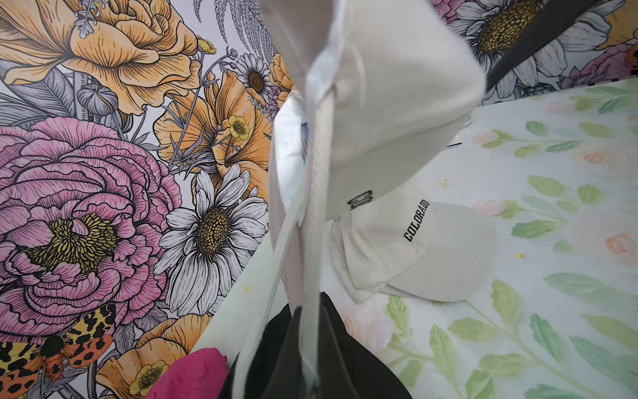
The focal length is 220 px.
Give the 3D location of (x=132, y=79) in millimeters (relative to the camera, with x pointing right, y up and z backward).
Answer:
(-339, 201, -422)

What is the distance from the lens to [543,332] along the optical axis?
0.255 meters

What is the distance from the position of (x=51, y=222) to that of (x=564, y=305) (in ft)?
2.313

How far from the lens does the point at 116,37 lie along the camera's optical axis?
0.405 m

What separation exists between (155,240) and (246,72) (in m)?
0.448

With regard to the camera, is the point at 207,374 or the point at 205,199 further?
the point at 205,199

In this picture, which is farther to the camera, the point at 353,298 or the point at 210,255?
the point at 210,255

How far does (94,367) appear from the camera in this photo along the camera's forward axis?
38.1 cm

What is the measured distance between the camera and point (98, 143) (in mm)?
385

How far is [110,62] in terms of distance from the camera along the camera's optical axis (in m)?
0.398

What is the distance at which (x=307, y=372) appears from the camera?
72 millimetres

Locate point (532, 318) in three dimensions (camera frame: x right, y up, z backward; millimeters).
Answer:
(263, -140, -267)

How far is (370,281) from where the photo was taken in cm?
37.9

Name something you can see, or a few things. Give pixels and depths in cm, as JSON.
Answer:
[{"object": "black cap", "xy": [362, 372], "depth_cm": 28.3}, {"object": "pink cap", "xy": [193, 376], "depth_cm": 36.5}]

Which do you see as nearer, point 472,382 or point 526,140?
point 472,382

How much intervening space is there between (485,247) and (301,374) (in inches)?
15.14

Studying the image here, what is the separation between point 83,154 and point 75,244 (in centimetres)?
13.9

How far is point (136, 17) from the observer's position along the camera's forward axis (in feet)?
1.399
